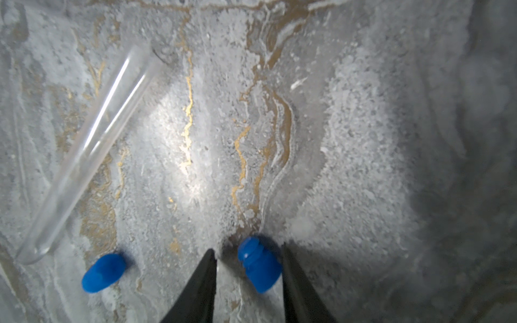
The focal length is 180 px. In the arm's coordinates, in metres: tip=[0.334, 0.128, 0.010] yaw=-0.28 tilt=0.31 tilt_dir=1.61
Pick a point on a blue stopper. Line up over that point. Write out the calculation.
Blue stopper: at (105, 273)
Spot straight below the gripper: (251, 261)
Offset right in the image ≈ -0.083 m
Offset up in the image ≈ -0.011 m
Image right, in the arm's axes = (cos(yaw), sin(yaw)) = (cos(-0.28), sin(-0.28)) = (0.961, -0.276)
Image up, in the arm's axes = (-sin(yaw), cos(yaw)) = (0.276, 0.961)
Move = offset right · image right + offset up · image up = -0.083 · (0.961, -0.276) + (-0.011) · (0.276, 0.961) = (-0.083, 0.012) m
Target = tip + move = (0.334, 0.128) + (-0.083, 0.012) = (0.251, 0.140) m
Distance to move = √((-0.083)² + 0.012²) = 0.084 m
Lined up before the move (within 0.02 m)? 0.084 ≥ 0.02, so no
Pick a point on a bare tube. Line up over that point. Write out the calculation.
Bare tube: at (139, 65)
Spot straight below the gripper: (251, 261)
Offset right in the image ≈ -0.058 m
Offset up in the image ≈ 0.094 m
Image right, in the arm's axes = (cos(yaw), sin(yaw)) = (cos(-0.28), sin(-0.28)) = (0.961, -0.276)
Image up, in the arm's axes = (-sin(yaw), cos(yaw)) = (0.276, 0.961)
Move = offset right · image right + offset up · image up = -0.058 · (0.961, -0.276) + 0.094 · (0.276, 0.961) = (-0.030, 0.106) m
Target = tip + move = (0.334, 0.128) + (-0.030, 0.106) = (0.304, 0.234) m
Distance to move = √((-0.030)² + 0.106²) = 0.110 m
Lined up before the move (within 0.02 m)? 0.110 ≥ 0.02, so no
